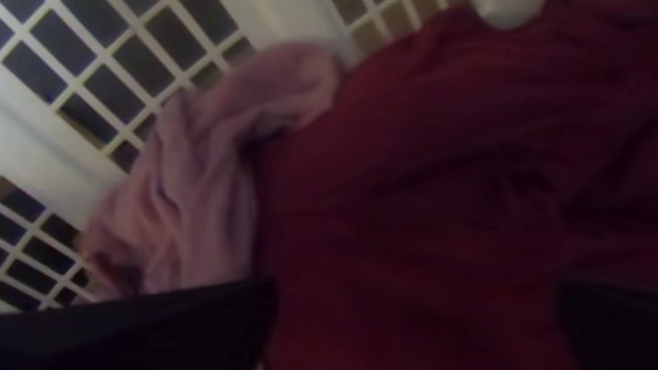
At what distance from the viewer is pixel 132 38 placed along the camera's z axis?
0.222 m

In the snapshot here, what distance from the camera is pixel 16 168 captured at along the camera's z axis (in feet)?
0.754

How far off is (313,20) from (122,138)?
0.128 m

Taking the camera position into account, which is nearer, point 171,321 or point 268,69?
point 171,321

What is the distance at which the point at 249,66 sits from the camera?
261mm

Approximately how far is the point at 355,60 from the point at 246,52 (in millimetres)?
72

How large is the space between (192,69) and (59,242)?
0.468 feet

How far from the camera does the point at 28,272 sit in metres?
0.275

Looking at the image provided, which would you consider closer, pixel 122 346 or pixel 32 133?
pixel 122 346

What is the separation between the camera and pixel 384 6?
27.7 centimetres

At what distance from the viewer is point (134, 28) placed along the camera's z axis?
0.219 meters

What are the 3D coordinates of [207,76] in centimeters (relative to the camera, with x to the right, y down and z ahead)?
(-6.9, -5.9, 25.7)

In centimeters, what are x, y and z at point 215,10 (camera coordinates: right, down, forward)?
(-6.1, -8.8, 23.4)

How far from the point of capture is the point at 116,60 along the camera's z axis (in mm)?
225

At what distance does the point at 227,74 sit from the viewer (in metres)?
0.262

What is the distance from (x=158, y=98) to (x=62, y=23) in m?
0.072
